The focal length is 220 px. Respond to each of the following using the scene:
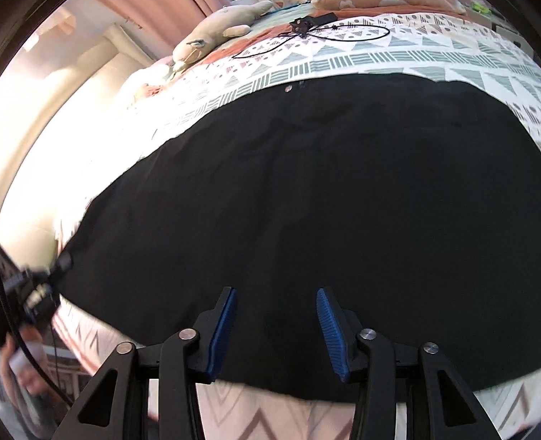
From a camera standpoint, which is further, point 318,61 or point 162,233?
point 318,61

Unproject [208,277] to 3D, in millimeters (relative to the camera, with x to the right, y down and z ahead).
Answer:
(-55, 51, 185)

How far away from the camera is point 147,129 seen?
56.1 centimetres

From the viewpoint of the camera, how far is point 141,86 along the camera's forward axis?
2.655 feet

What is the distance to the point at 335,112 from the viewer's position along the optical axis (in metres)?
0.22

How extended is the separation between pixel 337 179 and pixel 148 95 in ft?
3.34

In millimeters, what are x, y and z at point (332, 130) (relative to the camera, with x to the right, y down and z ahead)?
(65, -96, 214)

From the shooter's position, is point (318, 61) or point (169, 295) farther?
point (318, 61)

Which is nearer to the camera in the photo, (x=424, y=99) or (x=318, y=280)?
(x=318, y=280)

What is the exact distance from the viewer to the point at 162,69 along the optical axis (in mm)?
887

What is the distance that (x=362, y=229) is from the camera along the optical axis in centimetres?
15.3

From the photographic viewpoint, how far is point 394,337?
11.1 cm

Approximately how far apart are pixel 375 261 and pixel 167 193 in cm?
25.0

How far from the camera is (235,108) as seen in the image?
0.29m

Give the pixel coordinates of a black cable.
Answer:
[319,36]

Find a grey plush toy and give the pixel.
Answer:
(219, 29)

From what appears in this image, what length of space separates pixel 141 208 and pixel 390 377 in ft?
1.06

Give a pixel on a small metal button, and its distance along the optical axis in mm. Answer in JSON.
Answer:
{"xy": [289, 89], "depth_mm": 274}

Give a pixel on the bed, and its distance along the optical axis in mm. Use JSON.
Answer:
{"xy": [343, 60], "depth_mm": 311}

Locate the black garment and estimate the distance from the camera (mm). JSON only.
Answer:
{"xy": [307, 189], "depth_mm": 190}

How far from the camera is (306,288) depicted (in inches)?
5.93

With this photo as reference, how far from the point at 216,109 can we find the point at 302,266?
0.944 feet
